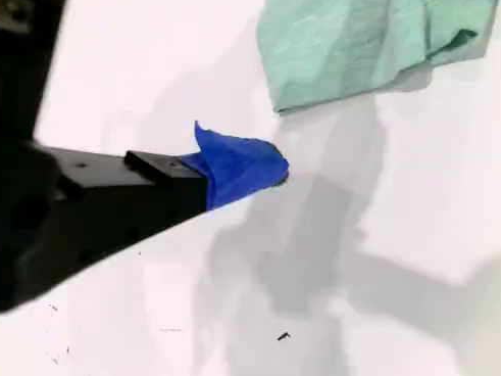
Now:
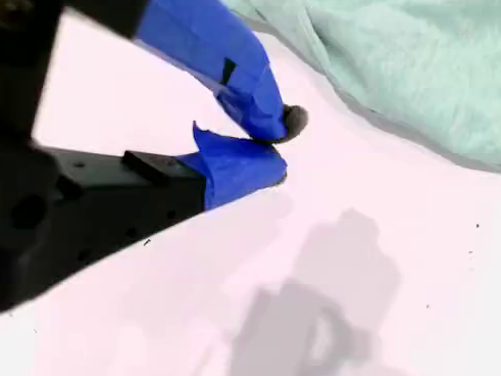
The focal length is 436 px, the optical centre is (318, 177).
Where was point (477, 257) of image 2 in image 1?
out of view
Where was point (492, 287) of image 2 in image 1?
out of view
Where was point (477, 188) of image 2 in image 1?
out of view
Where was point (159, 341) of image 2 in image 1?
out of view
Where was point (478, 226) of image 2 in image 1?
out of view
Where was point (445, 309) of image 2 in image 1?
out of view
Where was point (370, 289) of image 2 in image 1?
out of view
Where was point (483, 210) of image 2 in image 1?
out of view
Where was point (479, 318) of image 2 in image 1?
out of view
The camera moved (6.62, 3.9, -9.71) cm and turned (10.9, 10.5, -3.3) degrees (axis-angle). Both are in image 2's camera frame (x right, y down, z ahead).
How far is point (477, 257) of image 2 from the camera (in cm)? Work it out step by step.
Same point in image 1: out of view, so can't triangulate
Depth by eye ≈ 16.8 cm
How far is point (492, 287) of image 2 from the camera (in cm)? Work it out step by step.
Same point in image 1: out of view, so can't triangulate
Depth by eye ≈ 16.3 cm
